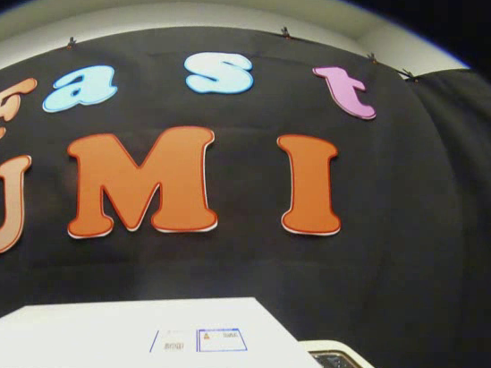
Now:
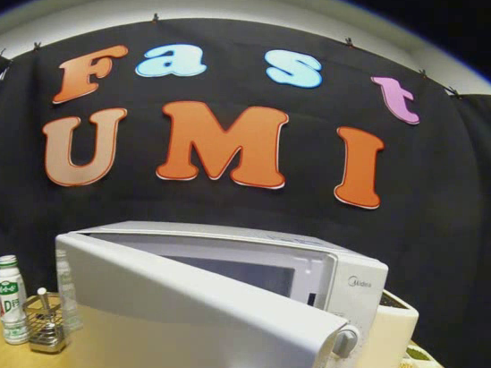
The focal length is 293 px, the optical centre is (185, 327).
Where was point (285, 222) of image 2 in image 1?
[225, 272]
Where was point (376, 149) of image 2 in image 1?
[328, 158]
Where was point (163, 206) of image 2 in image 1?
[81, 271]
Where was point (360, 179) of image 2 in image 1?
[313, 199]
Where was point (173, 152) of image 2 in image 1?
[83, 203]
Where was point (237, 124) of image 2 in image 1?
[152, 154]
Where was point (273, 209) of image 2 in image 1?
[209, 256]
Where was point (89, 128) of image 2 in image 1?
out of view
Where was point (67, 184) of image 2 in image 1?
out of view
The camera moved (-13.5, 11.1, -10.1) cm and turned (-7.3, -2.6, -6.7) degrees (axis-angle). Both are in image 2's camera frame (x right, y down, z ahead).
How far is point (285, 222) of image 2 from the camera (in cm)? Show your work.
Match in image 1: (225, 272)
Lens distortion: too large to triangulate
Estimated depth ≈ 72.1 cm
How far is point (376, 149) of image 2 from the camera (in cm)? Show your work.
Match in image 1: (328, 158)
Lens distortion: too large to triangulate
Estimated depth ≈ 55.8 cm
